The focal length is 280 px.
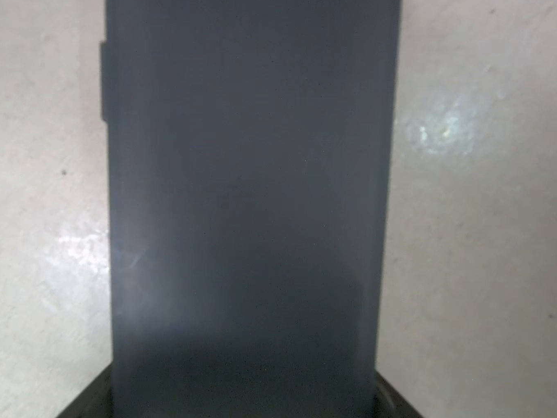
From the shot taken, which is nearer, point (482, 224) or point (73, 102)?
point (73, 102)

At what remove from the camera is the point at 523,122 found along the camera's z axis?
10.6cm

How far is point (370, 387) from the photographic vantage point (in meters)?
0.088

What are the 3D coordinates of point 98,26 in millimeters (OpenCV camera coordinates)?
(-58, -54, 83)

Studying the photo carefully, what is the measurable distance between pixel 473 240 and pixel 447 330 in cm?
3.1

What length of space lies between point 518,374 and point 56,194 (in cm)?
17.3

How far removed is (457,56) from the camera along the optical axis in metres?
0.101

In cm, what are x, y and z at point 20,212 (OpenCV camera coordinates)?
(-8.7, 0.1, 8.1)

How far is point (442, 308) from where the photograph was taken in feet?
0.347

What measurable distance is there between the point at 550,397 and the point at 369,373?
75 millimetres

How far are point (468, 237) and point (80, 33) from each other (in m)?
0.144

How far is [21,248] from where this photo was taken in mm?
82

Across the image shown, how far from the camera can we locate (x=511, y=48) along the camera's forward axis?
10.3cm

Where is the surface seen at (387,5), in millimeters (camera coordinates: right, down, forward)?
(33, -59, 95)

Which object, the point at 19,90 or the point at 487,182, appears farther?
the point at 487,182

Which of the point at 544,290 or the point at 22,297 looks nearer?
the point at 22,297

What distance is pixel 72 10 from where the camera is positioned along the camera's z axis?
0.266 ft

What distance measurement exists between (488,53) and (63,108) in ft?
0.457

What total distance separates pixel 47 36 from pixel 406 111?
119 mm

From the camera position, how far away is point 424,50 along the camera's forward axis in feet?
0.326

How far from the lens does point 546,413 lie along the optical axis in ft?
0.376
